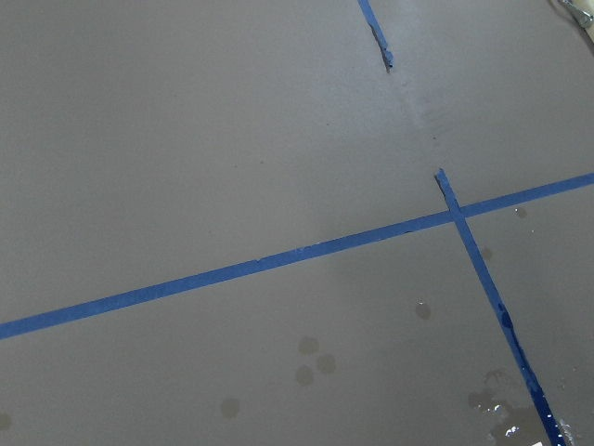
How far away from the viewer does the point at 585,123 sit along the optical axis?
0.408 meters

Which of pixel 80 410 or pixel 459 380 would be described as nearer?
pixel 80 410

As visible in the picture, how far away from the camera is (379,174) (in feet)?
1.178

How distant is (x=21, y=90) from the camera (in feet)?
1.124

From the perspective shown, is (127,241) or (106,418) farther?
(127,241)

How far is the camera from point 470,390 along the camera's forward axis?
307 mm

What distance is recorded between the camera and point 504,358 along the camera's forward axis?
1.045 ft

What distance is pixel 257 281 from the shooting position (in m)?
0.314

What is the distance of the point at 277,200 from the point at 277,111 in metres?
0.083

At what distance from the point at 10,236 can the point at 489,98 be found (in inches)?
16.28

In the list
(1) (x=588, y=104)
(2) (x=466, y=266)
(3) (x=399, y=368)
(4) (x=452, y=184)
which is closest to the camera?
(3) (x=399, y=368)

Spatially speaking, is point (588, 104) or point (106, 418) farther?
point (588, 104)

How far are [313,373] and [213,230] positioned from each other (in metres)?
0.125

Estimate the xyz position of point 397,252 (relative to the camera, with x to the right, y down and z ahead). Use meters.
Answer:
(0.078, 0.021, 0.337)

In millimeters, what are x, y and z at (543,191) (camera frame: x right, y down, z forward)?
(214, -29, 375)

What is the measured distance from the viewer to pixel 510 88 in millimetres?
410

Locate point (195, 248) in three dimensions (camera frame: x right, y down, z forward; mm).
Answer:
(-75, 17, 317)

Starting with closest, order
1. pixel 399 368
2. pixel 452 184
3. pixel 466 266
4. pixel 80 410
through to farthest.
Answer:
pixel 80 410
pixel 399 368
pixel 466 266
pixel 452 184

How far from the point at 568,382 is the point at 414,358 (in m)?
0.119

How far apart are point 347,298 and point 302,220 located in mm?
69

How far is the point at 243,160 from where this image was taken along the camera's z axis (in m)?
0.347

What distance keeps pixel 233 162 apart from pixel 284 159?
41 millimetres

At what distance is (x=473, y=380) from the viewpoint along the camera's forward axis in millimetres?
310
